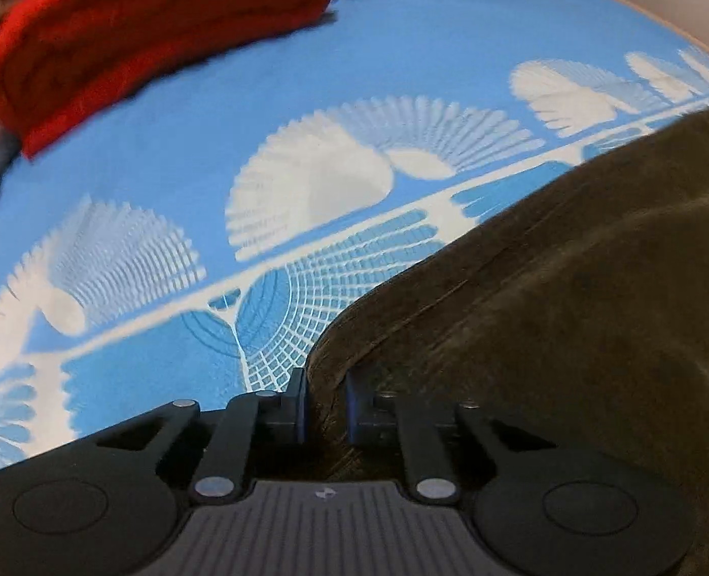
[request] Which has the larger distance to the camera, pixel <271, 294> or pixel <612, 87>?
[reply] pixel <612, 87>
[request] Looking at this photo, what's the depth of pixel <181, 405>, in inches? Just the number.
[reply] 3.6
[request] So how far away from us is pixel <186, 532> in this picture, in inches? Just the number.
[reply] 1.8
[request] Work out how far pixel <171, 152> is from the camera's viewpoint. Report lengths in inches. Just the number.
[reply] 12.8
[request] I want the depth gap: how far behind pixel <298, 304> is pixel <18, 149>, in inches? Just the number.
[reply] 7.3
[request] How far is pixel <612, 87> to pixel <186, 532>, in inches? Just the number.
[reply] 22.3
